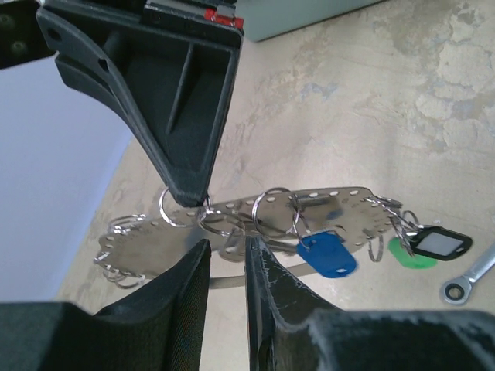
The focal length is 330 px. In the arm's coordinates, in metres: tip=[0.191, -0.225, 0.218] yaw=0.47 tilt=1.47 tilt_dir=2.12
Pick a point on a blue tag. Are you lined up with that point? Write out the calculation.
Blue tag: pixel (327, 256)
Where the gripper would land if lowered straight down: (377, 325)
Gap right in the image ≈ 0.022 m, ignoring height (the point only appears left of the landing spot because of the viewpoint)
Gap up in the image ≈ 0.007 m
Image right, in the arm's axes = (cos(yaw), sin(yaw)) = (cos(0.47), sin(0.47)) = (0.892, 0.453)
Image up, in the arm's axes = (-sin(yaw), cos(yaw)) = (-0.453, 0.892)
Move = gap right × image right + gap up × image up = 0.022 × (0.892, 0.453) + 0.007 × (-0.453, 0.892) = (0.016, 0.016) m
Goal = tip + move = (0.191, -0.225) + (0.016, 0.016) = (0.207, -0.209) m
Length of the move = √(0.016² + 0.016²) = 0.023 m
Lined up (within 0.02 m)? 0.023 ≥ 0.02, so no
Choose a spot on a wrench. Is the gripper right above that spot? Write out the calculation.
Wrench: pixel (457, 287)
Where the gripper would land if lowered straight down: (377, 325)
Gap right in the image ≈ 0.069 m
Gap up in the image ≈ 0.020 m
Image right, in the arm's axes = (cos(yaw), sin(yaw)) = (cos(0.47), sin(0.47)) = (0.892, 0.453)
Image up, in the arm's axes = (-sin(yaw), cos(yaw)) = (-0.453, 0.892)
Move = gap right × image right + gap up × image up = 0.069 × (0.892, 0.453) + 0.020 × (-0.453, 0.892) = (0.052, 0.049) m
Goal = tip + move = (0.191, -0.225) + (0.052, 0.049) = (0.243, -0.176) m
Length of the move = √(0.052² + 0.049²) = 0.071 m
Lined up (within 0.02 m)? 0.071 ≥ 0.02, so no
